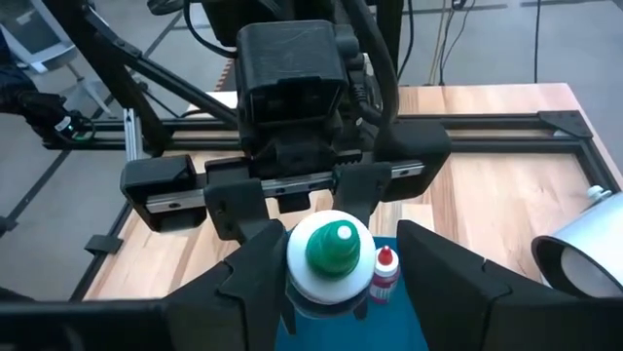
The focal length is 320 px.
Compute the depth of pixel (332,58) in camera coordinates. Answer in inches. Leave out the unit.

5.6

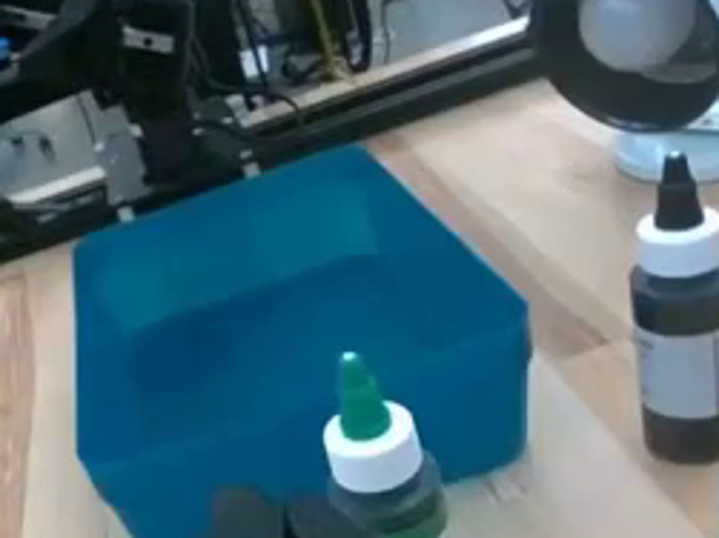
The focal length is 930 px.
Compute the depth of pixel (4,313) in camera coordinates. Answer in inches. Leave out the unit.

25.6

